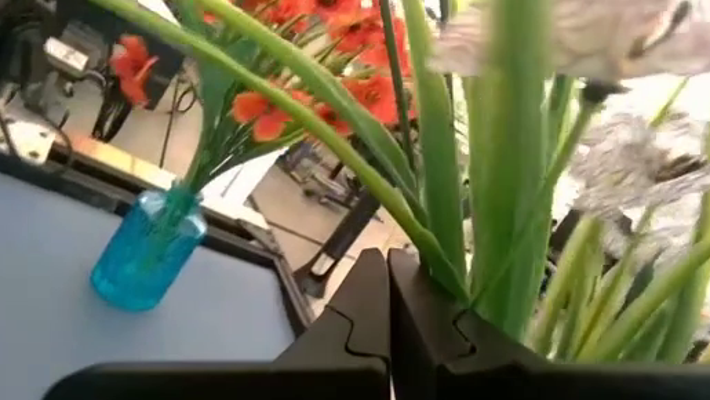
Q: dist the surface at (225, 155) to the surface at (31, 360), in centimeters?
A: 18.1 centimeters
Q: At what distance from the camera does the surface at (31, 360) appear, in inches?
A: 10.5 inches
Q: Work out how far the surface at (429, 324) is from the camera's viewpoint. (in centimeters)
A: 6.9 centimeters
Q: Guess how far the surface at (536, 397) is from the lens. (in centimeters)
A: 3.9 centimeters
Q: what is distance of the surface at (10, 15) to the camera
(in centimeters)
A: 35.1 centimeters
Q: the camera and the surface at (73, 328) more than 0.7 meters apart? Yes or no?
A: no
